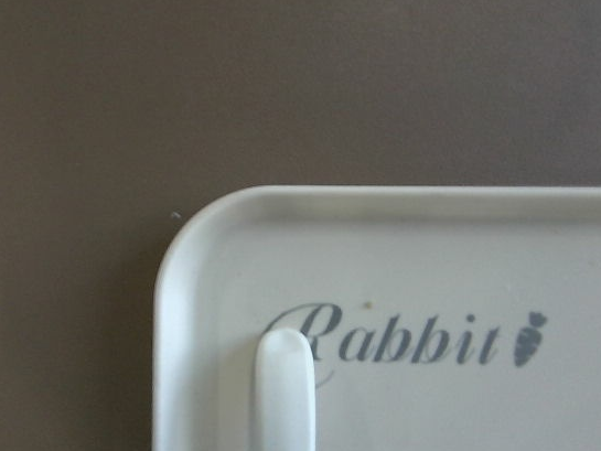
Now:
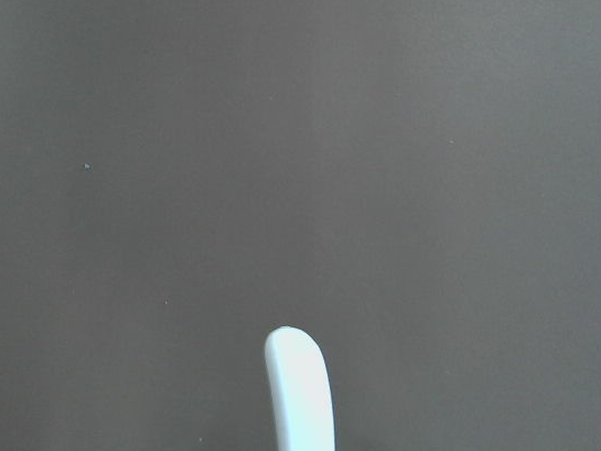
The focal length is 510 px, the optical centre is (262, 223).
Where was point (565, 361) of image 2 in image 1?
out of view
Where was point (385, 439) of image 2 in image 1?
out of view
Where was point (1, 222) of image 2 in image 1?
out of view
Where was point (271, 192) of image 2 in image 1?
out of view
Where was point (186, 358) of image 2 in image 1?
out of view
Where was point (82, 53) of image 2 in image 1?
out of view
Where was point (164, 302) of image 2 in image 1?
out of view
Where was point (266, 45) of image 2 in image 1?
out of view
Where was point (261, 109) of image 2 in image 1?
out of view
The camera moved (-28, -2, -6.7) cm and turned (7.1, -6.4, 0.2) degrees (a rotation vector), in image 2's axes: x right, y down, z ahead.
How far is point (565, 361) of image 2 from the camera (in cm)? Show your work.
Match in image 1: out of view, so can't triangulate
Estimated depth ~ 25.0 cm
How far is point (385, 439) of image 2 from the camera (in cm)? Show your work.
Match in image 1: out of view, so can't triangulate
Estimated depth ~ 25.9 cm
